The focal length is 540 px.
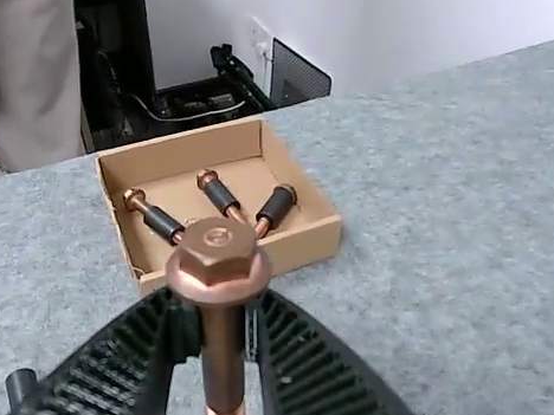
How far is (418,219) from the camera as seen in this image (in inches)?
18.01

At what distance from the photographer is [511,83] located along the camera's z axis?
595 millimetres

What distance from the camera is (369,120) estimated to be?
1.825 feet

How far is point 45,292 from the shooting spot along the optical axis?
390 millimetres

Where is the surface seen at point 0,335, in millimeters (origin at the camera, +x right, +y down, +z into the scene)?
(-192, 89, 364)

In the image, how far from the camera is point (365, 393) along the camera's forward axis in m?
0.094

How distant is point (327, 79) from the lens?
115.3 cm

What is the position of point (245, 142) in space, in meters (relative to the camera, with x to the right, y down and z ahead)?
(-0.028, -0.058, 0.479)

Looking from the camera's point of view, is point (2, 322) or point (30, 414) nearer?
point (30, 414)

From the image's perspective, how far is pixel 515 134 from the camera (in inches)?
20.80

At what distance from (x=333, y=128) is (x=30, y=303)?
32.6 cm

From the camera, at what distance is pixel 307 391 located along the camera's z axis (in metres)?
0.096

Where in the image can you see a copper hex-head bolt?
(216, 354)

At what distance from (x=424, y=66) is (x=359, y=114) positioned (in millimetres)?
386

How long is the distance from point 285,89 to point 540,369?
1.086 metres

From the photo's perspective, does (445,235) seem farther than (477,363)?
Yes

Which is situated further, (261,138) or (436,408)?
(261,138)

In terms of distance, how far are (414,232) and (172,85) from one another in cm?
134.2
